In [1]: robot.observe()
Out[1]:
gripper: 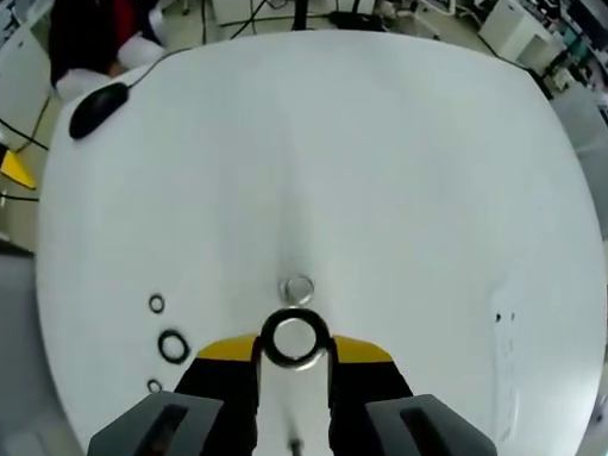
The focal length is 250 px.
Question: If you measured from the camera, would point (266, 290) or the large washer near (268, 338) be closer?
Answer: the large washer near (268, 338)

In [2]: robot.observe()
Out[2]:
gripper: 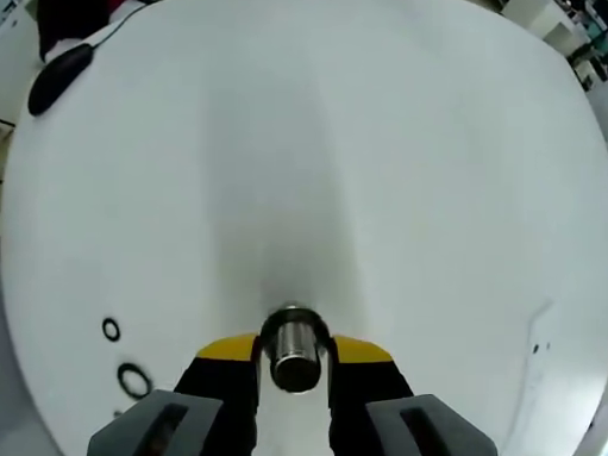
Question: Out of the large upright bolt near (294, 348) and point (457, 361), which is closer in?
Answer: the large upright bolt near (294, 348)

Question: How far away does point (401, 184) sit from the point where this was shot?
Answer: 16.2 cm

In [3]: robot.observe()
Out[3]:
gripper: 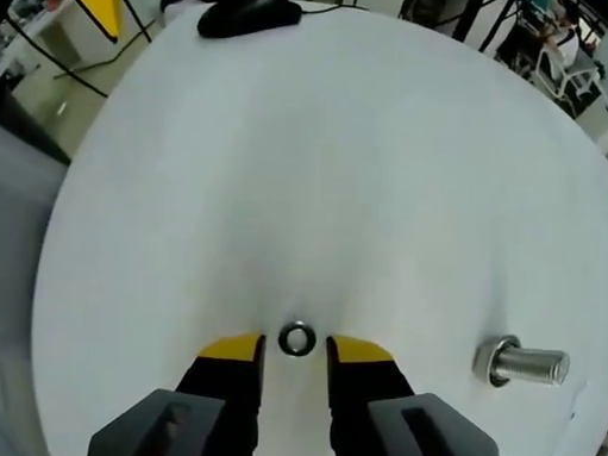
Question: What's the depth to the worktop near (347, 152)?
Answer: 15.4 cm

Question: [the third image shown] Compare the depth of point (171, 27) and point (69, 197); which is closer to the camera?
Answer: point (69, 197)

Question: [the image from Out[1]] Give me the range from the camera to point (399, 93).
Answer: 29.7 cm

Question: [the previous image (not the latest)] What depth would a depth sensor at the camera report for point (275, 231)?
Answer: 15.2 cm

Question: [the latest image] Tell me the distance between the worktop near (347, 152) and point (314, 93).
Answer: 5.6 cm

